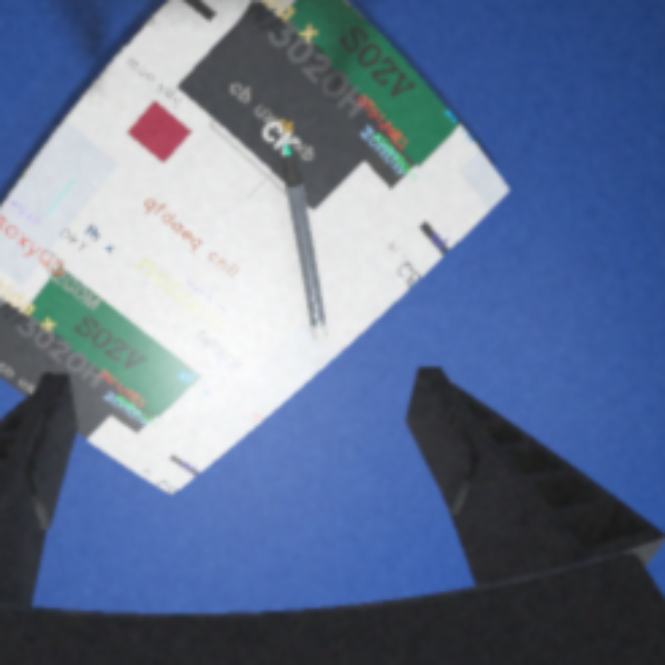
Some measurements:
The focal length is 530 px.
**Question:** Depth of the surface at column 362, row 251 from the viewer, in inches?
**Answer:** Its depth is about 9.2 in.

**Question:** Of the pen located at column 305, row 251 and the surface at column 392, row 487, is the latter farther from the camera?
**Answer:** Yes

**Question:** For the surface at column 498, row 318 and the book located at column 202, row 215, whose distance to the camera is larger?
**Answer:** The surface at column 498, row 318, by depth.

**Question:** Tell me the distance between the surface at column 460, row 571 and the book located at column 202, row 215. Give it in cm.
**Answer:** Straight line: 33.7 cm.

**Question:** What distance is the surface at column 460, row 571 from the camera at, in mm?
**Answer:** Depth: 390 mm.

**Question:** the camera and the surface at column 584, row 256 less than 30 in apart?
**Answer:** Yes

